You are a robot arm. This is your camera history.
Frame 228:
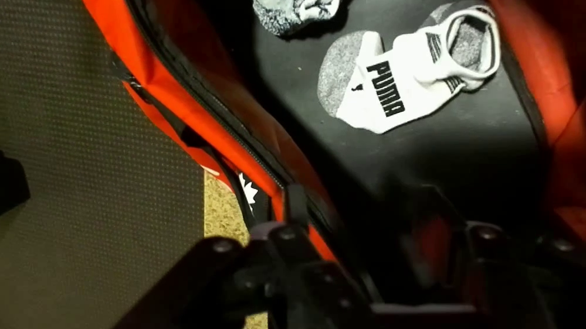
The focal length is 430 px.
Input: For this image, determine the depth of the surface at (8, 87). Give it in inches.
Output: 67.3
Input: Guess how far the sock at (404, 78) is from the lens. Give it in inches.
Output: 14.4
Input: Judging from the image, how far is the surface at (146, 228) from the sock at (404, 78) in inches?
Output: 64.0
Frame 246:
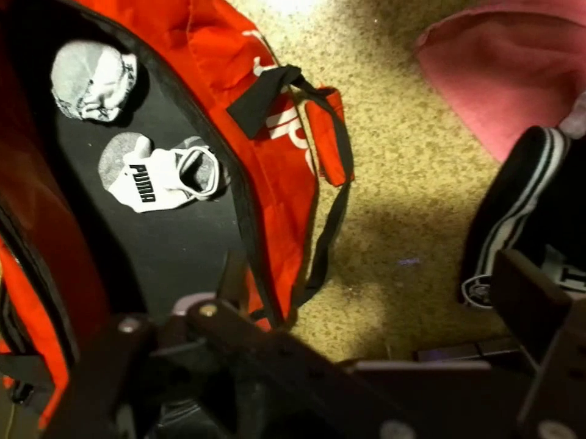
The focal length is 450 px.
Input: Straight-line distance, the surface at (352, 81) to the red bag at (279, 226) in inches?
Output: 7.2
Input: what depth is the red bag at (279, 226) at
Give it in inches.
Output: 17.7
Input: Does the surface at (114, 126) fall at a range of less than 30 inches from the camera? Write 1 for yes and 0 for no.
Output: 1
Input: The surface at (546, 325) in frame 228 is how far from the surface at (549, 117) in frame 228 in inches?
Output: 13.5
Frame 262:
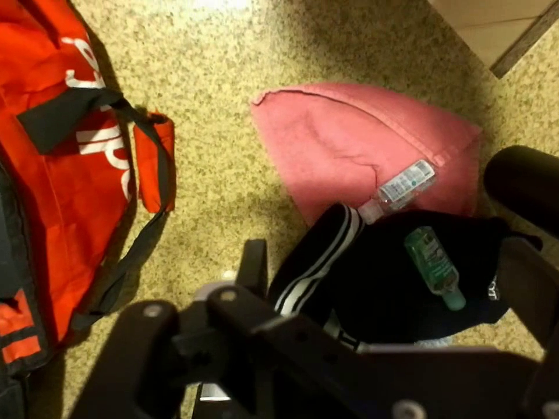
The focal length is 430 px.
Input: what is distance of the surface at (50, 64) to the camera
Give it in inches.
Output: 14.2
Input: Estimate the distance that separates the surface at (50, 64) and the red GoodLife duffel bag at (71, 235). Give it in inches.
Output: 6.0
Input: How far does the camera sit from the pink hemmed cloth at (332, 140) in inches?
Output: 19.0
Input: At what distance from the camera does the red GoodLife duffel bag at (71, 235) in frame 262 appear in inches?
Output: 16.4
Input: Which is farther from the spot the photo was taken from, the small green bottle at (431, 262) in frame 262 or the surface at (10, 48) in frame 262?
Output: small green bottle at (431, 262) in frame 262
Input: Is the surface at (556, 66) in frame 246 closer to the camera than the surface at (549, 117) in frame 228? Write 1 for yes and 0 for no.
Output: 0
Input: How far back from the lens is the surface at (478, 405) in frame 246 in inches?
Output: 3.4
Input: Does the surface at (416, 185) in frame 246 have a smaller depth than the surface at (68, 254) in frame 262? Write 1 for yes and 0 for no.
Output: 0
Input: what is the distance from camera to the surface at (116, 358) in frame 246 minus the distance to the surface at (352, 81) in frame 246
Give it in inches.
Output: -15.7
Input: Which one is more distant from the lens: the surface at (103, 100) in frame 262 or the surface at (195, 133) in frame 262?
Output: surface at (195, 133) in frame 262
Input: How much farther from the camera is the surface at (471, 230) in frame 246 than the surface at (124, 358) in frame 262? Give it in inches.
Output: 17.5
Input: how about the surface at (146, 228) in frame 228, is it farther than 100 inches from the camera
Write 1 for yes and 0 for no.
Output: 0
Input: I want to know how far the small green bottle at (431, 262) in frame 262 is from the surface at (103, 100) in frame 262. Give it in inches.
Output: 15.0
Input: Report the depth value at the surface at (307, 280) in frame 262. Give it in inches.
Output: 20.5
